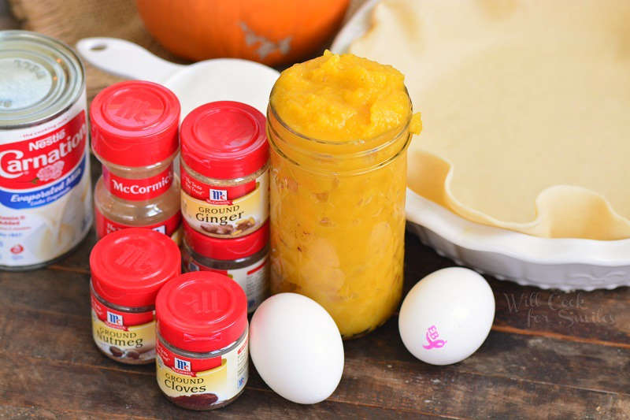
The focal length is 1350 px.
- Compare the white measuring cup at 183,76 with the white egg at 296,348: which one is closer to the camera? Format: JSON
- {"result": "white egg"}
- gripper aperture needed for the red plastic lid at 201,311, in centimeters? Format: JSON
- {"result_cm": 4.7}
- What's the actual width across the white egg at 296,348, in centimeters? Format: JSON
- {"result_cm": 4.6}
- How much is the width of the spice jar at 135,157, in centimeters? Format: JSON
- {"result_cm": 4.1}
